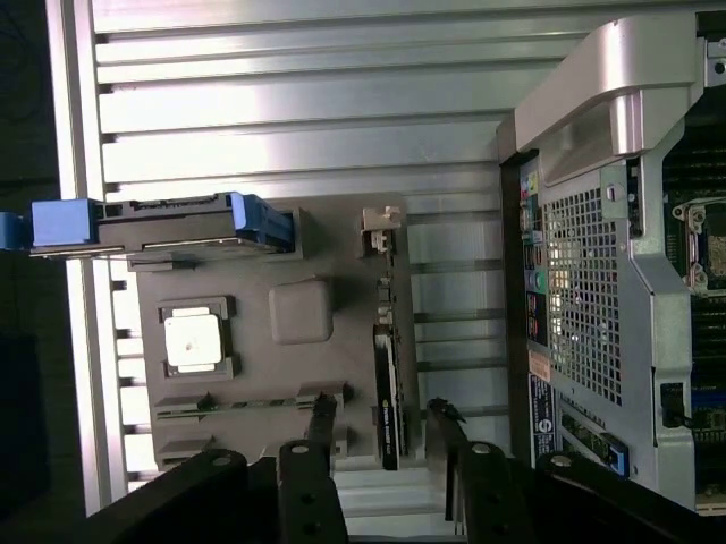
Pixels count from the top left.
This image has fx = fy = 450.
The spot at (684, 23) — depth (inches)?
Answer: 7.3 inches.
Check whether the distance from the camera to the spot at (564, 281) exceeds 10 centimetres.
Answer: yes
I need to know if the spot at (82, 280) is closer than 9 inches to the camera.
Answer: no
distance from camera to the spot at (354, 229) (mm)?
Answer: Somewhere near 355 millimetres.
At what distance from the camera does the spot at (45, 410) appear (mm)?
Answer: Its depth is about 1270 millimetres.
